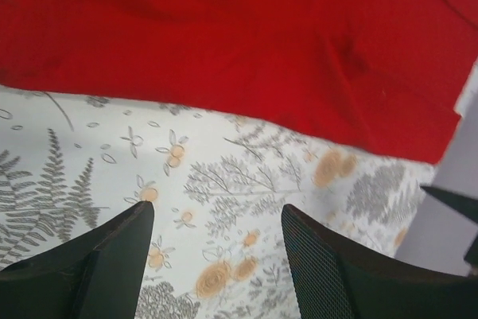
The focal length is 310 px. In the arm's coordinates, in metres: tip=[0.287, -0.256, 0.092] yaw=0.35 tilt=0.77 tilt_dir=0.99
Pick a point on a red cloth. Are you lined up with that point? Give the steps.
Red cloth: pixel (360, 63)
Spot straight below the gripper: (142, 159)
Error right in the picture ≈ 0.227 m
Error up in the picture ≈ 0.046 m
Picture right, in the arm's axes = (cos(yaw), sin(yaw)) = (cos(0.35), sin(0.35)) = (0.939, 0.343)
Picture up, in the arm's axes = (-sin(yaw), cos(yaw)) = (-0.343, 0.939)
Move = error right * picture right + error up * picture up = 0.227 * (0.939, 0.343) + 0.046 * (-0.343, 0.939) = (0.197, 0.121) m
New position = tip + move = (0.287, -0.256) + (0.197, 0.121) = (0.484, -0.135) m
Length of the move = sqrt(0.197^2 + 0.121^2) = 0.231 m
Lined up (within 0.02 m)? 0.231 >= 0.02, so no
